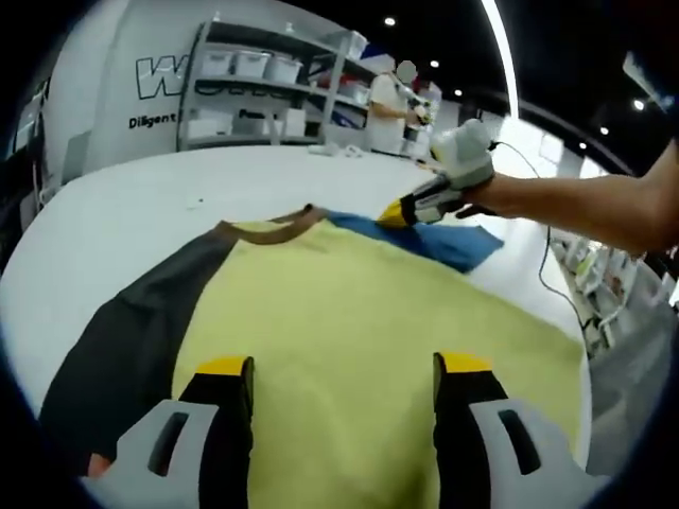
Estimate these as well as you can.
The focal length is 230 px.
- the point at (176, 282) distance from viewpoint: 0.14 m
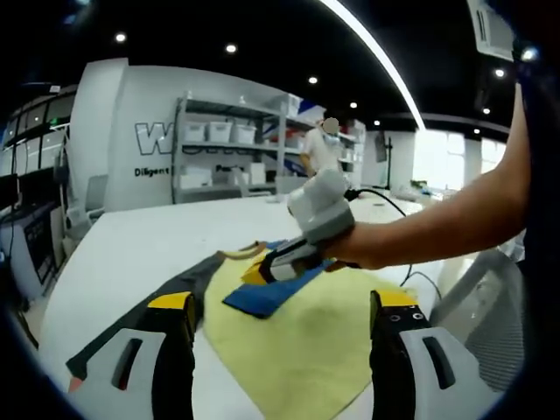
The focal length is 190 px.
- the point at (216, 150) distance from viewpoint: 2.65 m
